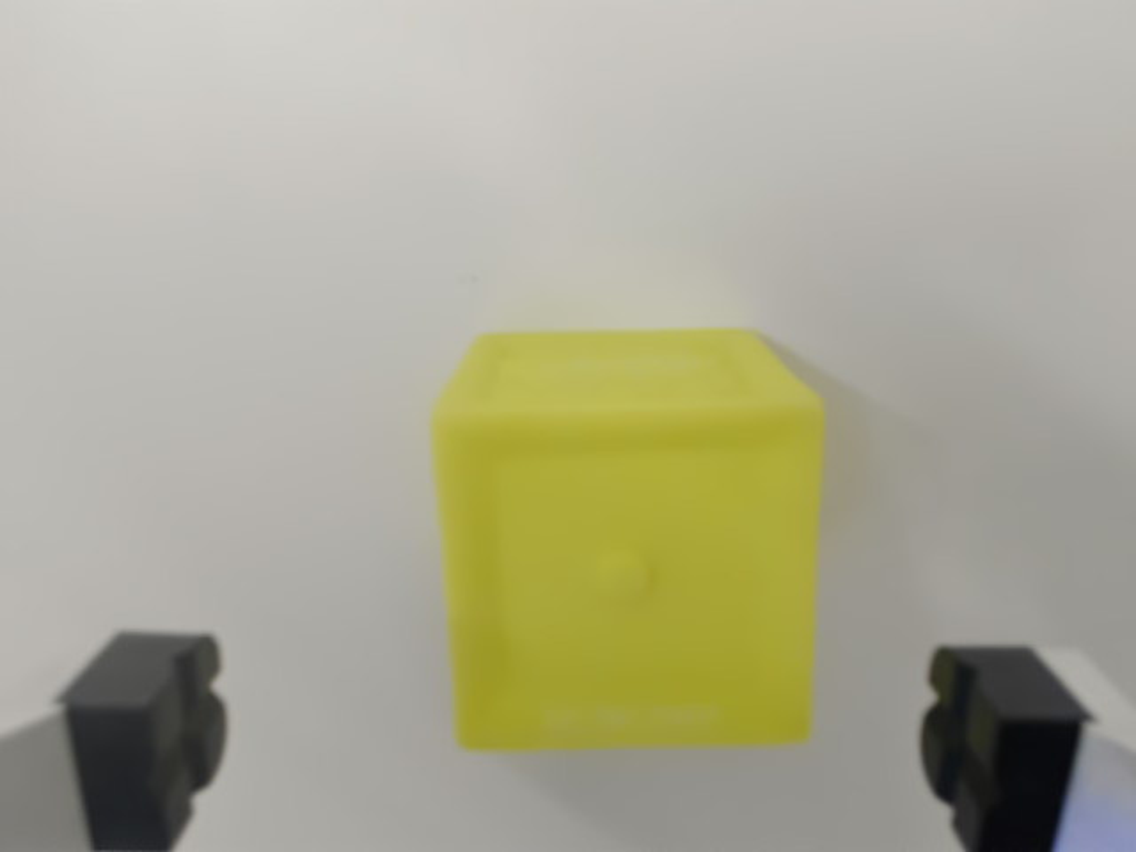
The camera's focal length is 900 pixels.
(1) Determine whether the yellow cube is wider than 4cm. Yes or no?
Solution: Yes
